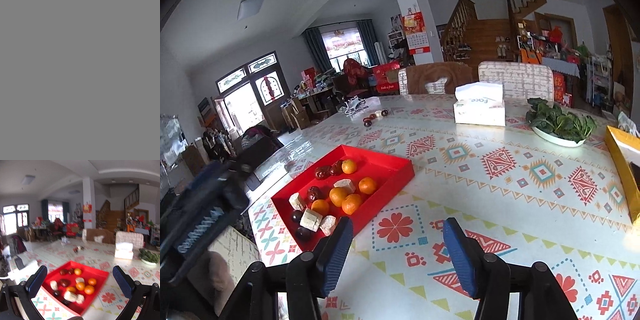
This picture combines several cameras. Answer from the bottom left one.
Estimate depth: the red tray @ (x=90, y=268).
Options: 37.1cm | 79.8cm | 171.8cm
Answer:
37.1cm
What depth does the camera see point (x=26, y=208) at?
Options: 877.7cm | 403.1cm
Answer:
403.1cm
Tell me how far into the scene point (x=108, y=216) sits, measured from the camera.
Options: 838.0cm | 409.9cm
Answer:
409.9cm
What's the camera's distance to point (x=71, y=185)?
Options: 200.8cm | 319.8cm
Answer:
319.8cm
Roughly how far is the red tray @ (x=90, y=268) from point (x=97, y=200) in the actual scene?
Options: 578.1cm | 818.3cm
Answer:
578.1cm
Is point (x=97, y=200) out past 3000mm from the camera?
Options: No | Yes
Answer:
Yes
